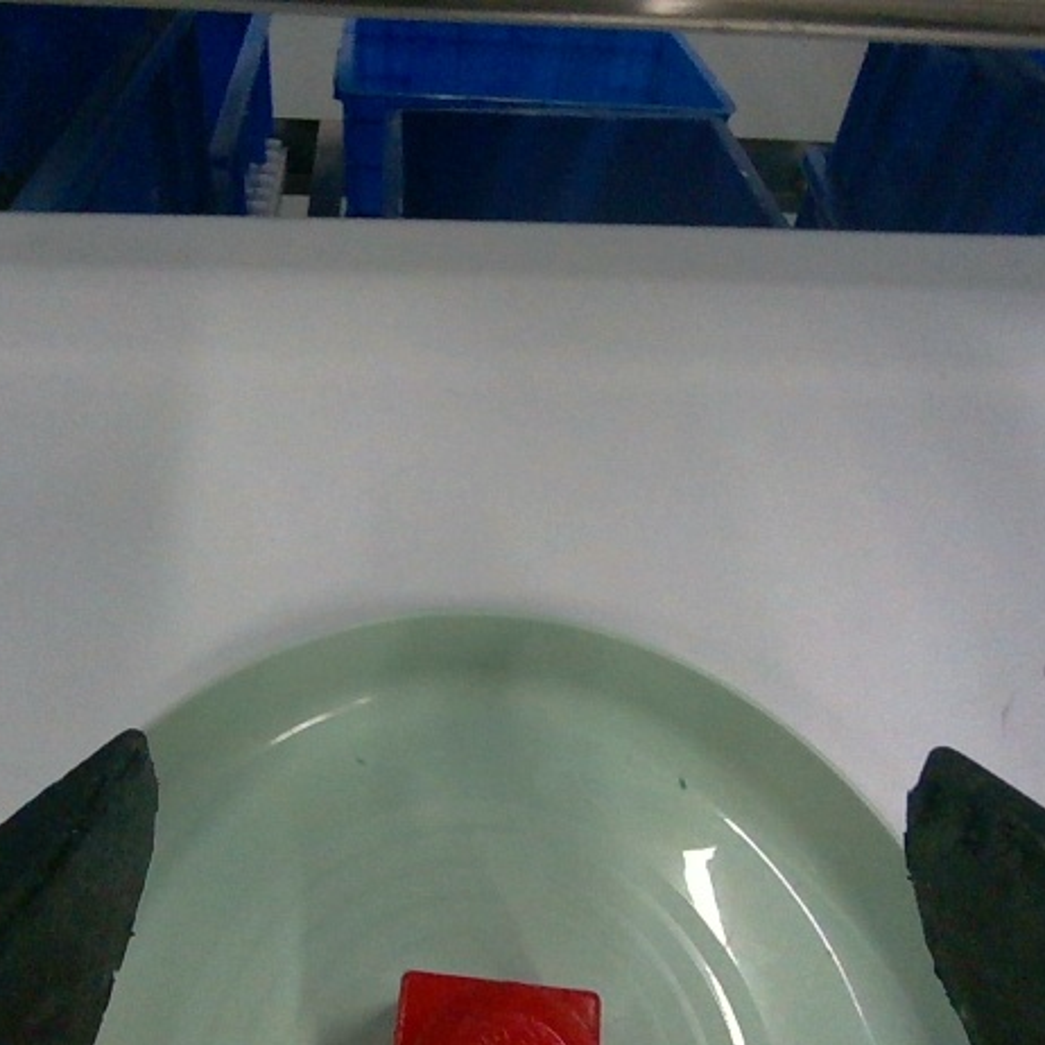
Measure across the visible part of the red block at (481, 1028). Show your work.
Physical size: about 2.8 cm
Edge pixels: (396, 1028), (600, 1028)
Apparent size = 600 - 396 = 204 px
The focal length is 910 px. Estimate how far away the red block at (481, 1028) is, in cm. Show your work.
Distance = focal length * physical size / apparent size = 910 * 2.8 / 204 = 12.5 cm
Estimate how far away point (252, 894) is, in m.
0.171
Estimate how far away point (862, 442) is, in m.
0.255
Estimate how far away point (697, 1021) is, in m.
0.164
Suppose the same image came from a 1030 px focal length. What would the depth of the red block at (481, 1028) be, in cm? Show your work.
Distance = focal length * physical size / apparent size = 1030 * 2.8 / 204 = 14.1 cm
